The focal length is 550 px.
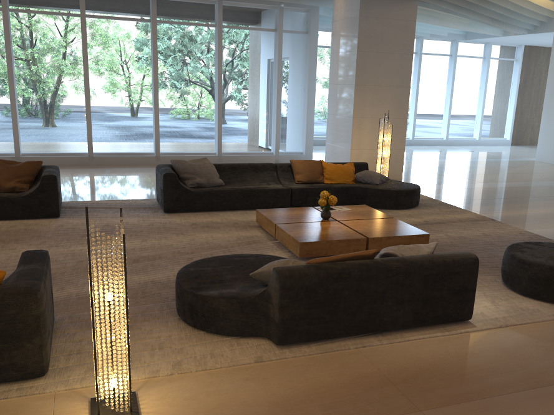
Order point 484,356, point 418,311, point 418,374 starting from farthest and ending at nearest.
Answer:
point 418,311, point 484,356, point 418,374

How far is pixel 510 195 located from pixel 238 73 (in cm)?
643

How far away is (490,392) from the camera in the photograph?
3.38 meters

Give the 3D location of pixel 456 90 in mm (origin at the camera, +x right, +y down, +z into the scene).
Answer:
(6198, -4038, 19068)

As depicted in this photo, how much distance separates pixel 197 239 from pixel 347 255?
2.90m

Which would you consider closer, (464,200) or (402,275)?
(402,275)

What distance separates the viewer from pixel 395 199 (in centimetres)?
843

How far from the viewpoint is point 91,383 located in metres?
3.36

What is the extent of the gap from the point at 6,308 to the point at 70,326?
952 millimetres

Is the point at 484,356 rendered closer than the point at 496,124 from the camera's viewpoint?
Yes

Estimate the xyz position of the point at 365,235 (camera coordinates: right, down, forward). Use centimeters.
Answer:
(99, 32, 611)

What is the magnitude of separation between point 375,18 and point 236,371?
28.6 ft

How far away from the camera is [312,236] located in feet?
19.7

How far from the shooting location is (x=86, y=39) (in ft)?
37.3

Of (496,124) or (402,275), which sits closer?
(402,275)

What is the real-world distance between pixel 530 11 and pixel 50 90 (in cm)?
1165

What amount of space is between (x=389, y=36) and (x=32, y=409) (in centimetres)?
955

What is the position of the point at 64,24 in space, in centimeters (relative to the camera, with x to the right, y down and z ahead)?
(-423, -365, 1138)

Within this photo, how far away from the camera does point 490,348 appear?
397cm

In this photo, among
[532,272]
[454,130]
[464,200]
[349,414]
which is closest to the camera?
[349,414]

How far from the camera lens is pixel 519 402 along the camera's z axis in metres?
3.27

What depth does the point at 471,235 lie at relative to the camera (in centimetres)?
709

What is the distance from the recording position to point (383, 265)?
400 cm
